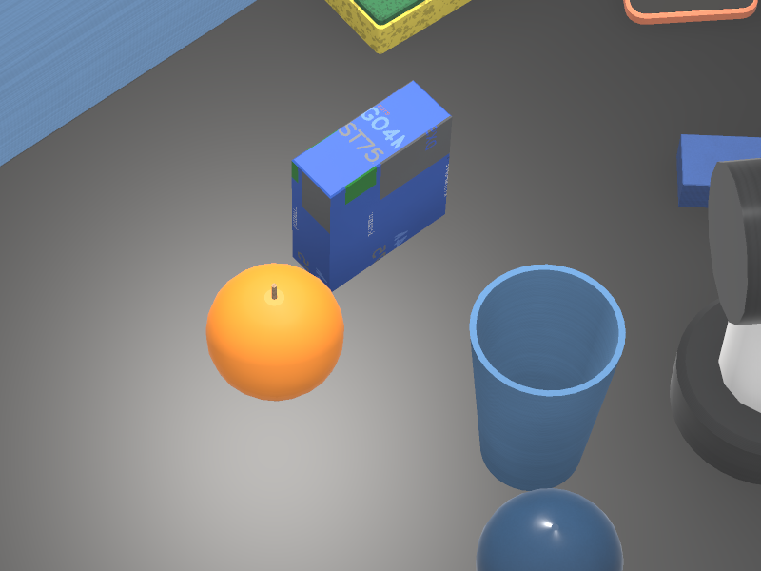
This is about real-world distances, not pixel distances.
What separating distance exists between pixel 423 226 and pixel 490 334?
0.133 m

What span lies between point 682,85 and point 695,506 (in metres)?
0.252

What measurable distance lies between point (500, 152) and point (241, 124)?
136mm

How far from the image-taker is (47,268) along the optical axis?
129.4 cm

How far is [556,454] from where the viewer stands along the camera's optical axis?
119.5 centimetres

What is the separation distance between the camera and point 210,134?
1.342 meters

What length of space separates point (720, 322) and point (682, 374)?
1.37 inches

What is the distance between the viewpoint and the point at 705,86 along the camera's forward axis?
1367mm

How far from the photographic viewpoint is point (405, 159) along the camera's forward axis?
4.086ft

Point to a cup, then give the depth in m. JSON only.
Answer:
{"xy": [542, 351], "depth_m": 1.220}

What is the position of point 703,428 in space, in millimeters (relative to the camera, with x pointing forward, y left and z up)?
(1219, -152, -67)

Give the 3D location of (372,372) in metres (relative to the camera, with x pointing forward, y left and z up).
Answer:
(1.265, 0.004, -0.042)

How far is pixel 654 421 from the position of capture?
1253 millimetres

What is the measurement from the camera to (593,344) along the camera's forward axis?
3.917 ft

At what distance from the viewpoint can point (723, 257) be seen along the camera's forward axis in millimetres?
1146

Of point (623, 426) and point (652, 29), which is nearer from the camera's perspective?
point (623, 426)

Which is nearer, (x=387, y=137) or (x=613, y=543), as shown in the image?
(x=613, y=543)

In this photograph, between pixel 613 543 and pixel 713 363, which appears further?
pixel 713 363
